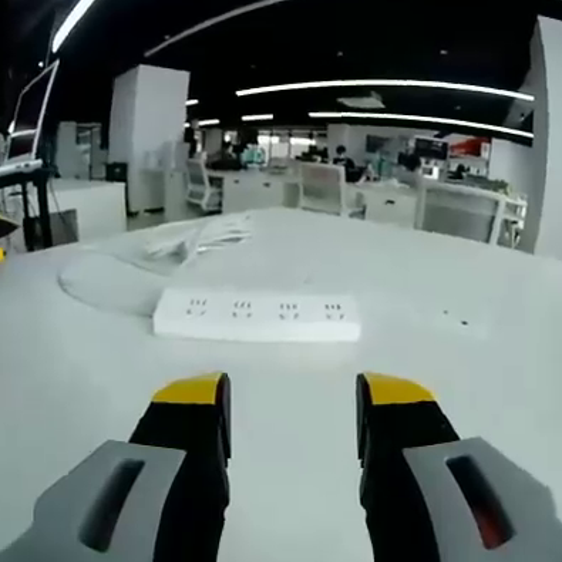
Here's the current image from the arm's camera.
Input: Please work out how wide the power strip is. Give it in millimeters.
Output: 50
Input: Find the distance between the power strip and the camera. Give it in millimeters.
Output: 281
